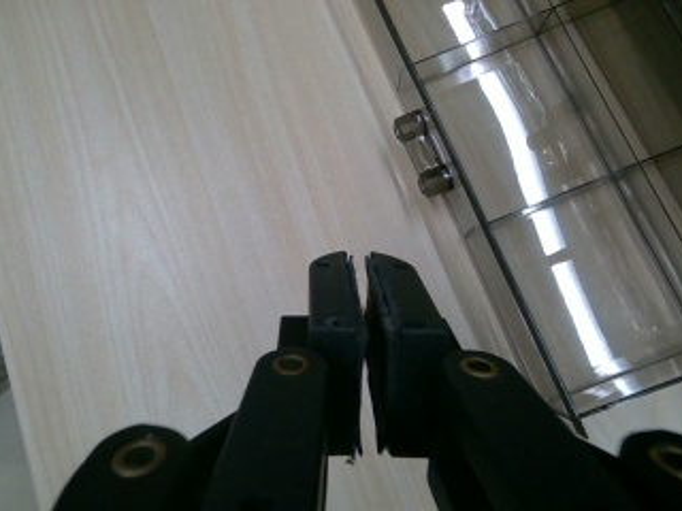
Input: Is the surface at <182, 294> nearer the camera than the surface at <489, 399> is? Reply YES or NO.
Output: NO
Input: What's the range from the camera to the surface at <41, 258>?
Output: 0.196 m
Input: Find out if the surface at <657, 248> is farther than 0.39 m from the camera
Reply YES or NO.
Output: NO
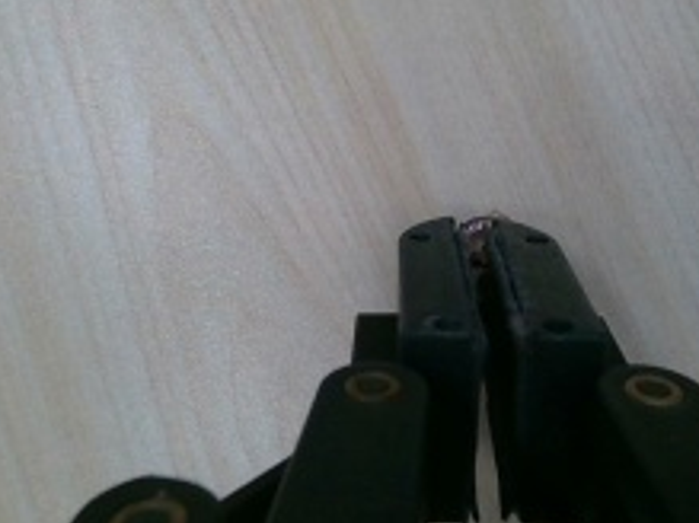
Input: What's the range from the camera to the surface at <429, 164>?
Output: 0.115 m
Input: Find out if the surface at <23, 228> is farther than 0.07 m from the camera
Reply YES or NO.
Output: YES
